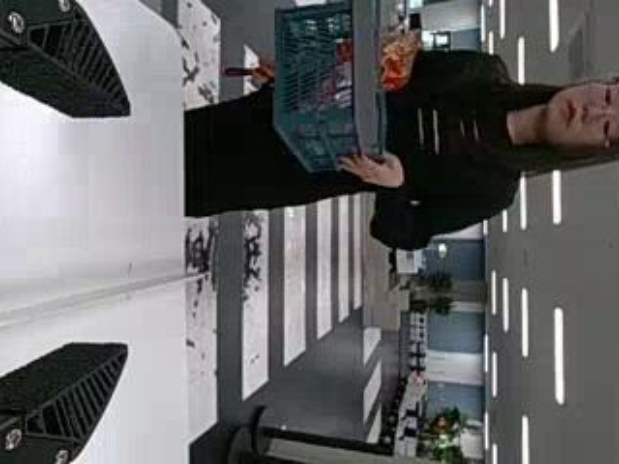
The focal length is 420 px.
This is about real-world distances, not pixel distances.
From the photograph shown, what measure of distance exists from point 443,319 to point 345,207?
32.183 ft

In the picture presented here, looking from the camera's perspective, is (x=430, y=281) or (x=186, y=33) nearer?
(x=186, y=33)

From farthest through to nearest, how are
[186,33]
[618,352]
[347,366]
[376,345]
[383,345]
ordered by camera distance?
[383,345] > [376,345] > [347,366] > [618,352] > [186,33]

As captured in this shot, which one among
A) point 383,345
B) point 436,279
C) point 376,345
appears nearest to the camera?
point 376,345

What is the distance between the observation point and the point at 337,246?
507.8cm

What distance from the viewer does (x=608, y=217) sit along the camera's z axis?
4.18m

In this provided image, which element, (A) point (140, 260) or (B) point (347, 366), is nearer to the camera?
(A) point (140, 260)

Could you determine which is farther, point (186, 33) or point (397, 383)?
point (397, 383)

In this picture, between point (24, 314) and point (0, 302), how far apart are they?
3.2 cm

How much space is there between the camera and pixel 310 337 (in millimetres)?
3974

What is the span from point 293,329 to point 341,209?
2.10 meters

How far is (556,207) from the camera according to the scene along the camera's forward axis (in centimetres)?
589.1

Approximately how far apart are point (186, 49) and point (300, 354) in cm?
266.9

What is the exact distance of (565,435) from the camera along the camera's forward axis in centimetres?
545.0

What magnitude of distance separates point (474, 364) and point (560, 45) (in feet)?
33.98

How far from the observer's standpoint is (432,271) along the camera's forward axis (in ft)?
46.37

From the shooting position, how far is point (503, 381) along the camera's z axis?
9.97 meters

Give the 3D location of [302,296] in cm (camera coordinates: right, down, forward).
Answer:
(-6.7, 58.0, 376.5)

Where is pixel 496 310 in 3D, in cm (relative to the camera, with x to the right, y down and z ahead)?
(502.9, 212.6, 1167.1)

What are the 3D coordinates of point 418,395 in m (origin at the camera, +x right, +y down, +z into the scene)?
(3.065, 4.629, 12.057)

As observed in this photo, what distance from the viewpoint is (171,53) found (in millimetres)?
689

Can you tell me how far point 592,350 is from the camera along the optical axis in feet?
15.09

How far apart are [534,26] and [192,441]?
26.319 ft
